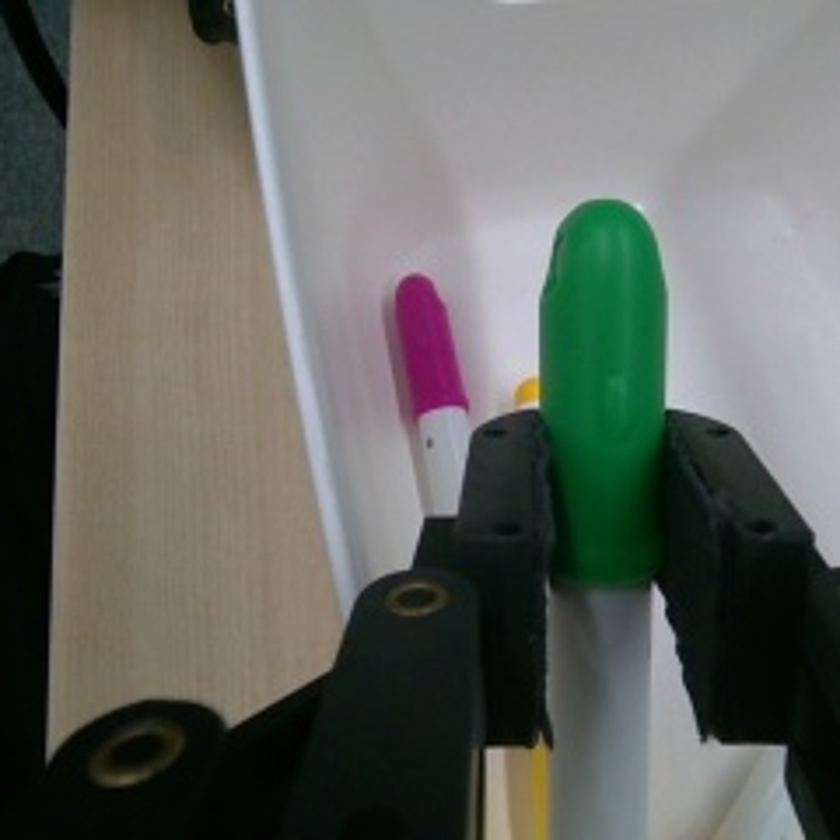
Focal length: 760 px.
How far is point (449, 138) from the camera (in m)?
0.22
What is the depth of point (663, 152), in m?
0.25
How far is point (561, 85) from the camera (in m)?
0.21
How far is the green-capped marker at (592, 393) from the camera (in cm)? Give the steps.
Real size ≈ 1.6 cm
Endpoints: (544, 393), (663, 393)
Size in the image = 663 - 544 = 119 px
Depth = focal length * real size / size in the image = 760 * 1.6 / 119 = 10.2 cm
